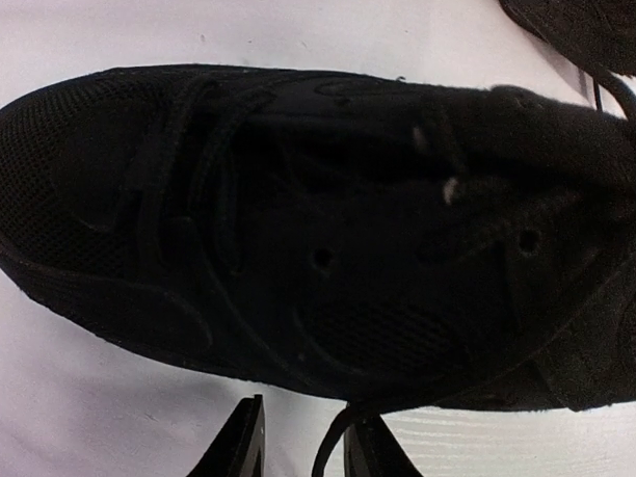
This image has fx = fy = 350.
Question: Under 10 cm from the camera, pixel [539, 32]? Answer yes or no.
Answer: No.

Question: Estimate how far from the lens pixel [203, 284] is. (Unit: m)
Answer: Roughly 0.058 m.

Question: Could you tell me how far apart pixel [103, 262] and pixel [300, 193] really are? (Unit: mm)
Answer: Roughly 41 mm.

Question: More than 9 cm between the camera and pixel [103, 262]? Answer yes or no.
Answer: No.

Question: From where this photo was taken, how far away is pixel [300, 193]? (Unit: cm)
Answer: Roughly 5.3 cm.

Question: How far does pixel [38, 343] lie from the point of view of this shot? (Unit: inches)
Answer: Roughly 4.5 in.

